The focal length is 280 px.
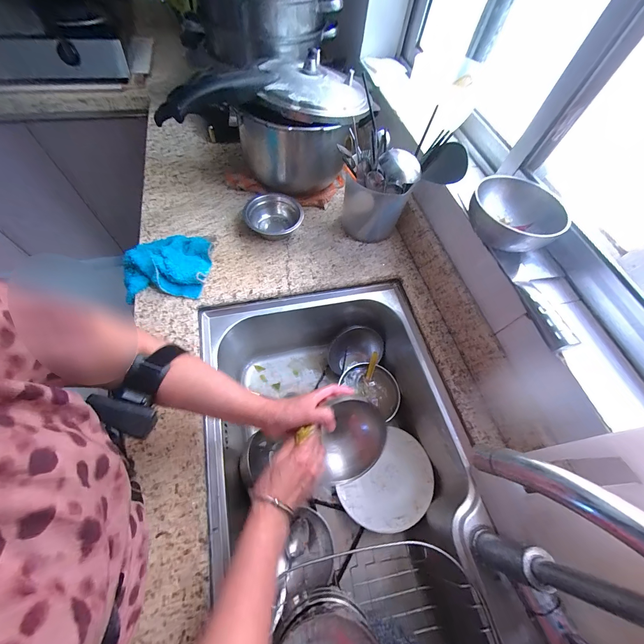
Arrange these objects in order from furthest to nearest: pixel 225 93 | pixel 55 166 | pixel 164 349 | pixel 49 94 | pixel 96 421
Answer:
pixel 55 166
pixel 49 94
pixel 225 93
pixel 164 349
pixel 96 421

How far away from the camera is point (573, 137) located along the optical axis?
423 mm

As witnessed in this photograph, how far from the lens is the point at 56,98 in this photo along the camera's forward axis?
2.796ft

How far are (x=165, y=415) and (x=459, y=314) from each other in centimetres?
54.0

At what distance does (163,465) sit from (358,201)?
0.590 metres

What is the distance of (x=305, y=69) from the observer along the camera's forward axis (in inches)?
22.54

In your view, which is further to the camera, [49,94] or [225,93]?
[49,94]

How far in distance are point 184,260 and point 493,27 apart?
2.408 ft

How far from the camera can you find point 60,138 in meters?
0.993

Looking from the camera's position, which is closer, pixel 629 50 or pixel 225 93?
pixel 629 50

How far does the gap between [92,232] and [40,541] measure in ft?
5.276

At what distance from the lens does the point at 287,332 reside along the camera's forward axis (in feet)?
2.214

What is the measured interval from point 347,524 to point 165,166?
0.957m

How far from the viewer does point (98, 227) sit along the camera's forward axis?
4.416ft

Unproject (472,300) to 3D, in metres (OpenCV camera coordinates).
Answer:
(0.272, -0.039, 0.502)

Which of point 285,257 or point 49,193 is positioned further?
point 49,193

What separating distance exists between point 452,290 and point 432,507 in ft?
1.354

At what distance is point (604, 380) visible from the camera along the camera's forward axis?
1.189ft

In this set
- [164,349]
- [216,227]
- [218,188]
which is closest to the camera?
[164,349]

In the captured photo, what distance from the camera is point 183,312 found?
1.749ft

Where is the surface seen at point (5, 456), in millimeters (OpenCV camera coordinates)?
(-196, 83, 172)

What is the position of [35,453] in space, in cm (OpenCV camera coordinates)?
(-19.3, 8.9, 18.7)

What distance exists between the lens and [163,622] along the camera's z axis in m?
0.332
